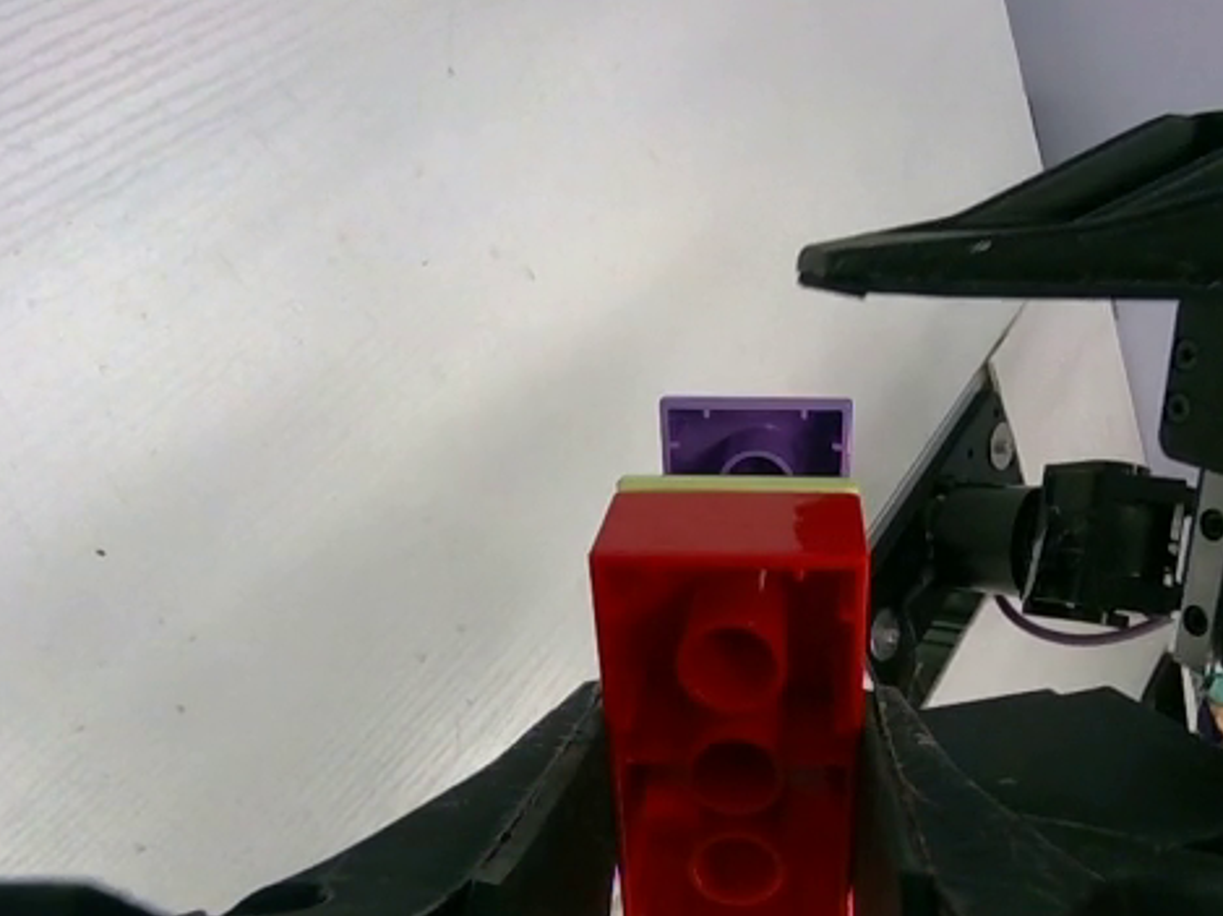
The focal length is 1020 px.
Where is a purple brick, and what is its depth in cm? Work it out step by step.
Pixel: (710, 434)
Endpoints: (663, 434), (848, 438)
Apparent size = √((848 − 663)² + (438 − 434)²) = 185 px
True size ≈ 3.0 cm
Distance = focal length × true size ÷ apparent size = 1020 × 3.0 ÷ 185 = 16.5 cm
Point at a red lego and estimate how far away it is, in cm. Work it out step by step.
Pixel: (728, 591)
Endpoints: (608, 721), (861, 721)
Apparent size = 861 − 608 = 253 px
True size ≈ 3.1 cm
Distance = focal length × true size ÷ apparent size = 1020 × 3.1 ÷ 253 = 12.5 cm
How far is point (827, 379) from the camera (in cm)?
50.3
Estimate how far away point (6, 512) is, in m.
0.247
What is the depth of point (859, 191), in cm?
50.5
